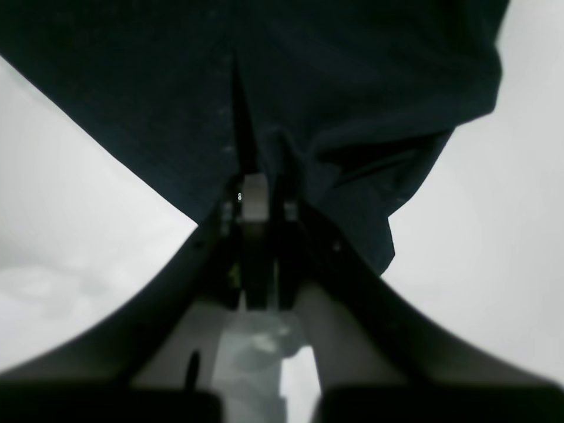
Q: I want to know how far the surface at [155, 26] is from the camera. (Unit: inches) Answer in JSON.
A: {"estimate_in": 7.8}
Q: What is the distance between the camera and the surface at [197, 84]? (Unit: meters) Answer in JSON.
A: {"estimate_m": 0.207}
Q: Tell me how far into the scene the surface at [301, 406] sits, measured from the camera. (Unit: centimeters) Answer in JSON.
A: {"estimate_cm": 26.4}
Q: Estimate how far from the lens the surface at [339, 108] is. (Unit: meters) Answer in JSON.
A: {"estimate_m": 0.221}
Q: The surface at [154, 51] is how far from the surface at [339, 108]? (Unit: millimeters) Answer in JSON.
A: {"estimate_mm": 125}
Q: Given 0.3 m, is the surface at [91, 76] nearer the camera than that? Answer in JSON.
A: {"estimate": true}
